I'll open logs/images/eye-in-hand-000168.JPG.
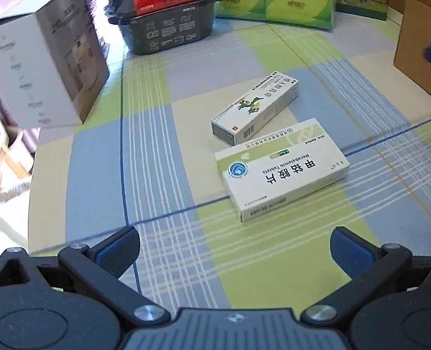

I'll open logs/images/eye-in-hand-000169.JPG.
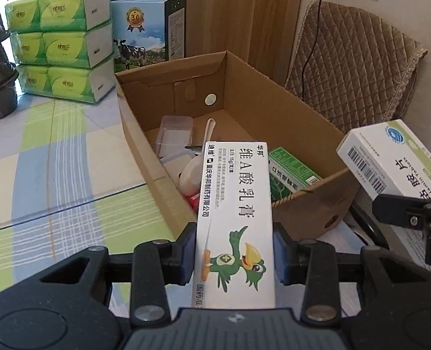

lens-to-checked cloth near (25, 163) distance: 45.3cm
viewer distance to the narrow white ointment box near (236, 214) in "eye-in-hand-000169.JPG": 14.3cm
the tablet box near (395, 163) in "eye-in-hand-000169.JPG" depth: 16.5cm
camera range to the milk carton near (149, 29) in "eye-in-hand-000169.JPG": 56.2cm
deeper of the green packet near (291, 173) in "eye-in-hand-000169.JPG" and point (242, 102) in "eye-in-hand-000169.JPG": point (242, 102) in "eye-in-hand-000169.JPG"
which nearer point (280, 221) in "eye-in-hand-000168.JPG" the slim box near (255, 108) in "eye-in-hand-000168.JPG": point (280, 221) in "eye-in-hand-000168.JPG"
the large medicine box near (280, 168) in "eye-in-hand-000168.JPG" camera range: 27.0cm
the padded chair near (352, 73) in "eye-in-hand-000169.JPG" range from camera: 72.0cm
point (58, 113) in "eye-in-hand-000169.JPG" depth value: 56.1cm
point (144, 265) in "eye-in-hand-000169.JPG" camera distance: 8.7cm
